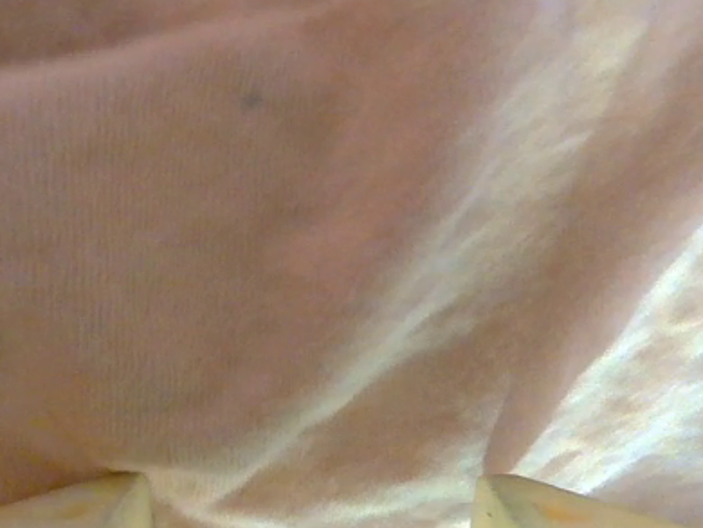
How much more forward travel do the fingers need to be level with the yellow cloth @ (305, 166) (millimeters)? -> 9 mm
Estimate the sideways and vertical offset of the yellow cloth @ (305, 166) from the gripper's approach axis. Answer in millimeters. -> left 1 mm / up 39 mm
